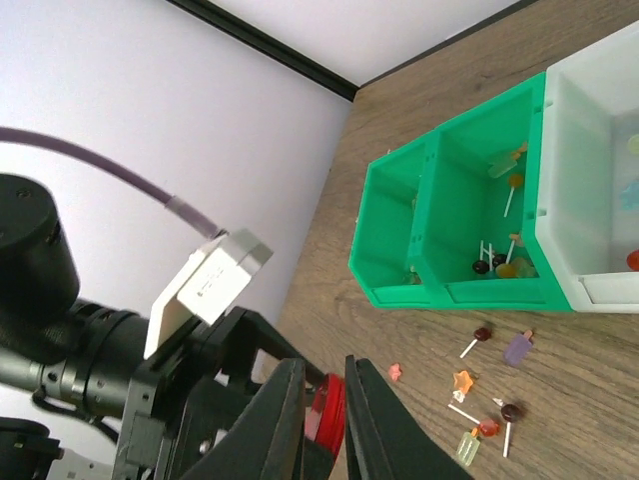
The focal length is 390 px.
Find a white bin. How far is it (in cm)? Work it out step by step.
Location: (586, 232)
Endpoints: (587, 47), (587, 310)
Apparent size = 310 − 47 = 263 px
Physical size ≈ 18.7 cm
Depth = focal length × physical size / apparent size = 390 × 18.7 / 263 = 27.7 cm
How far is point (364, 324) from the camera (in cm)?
54.8
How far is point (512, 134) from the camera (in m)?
0.373
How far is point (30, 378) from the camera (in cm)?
20.2
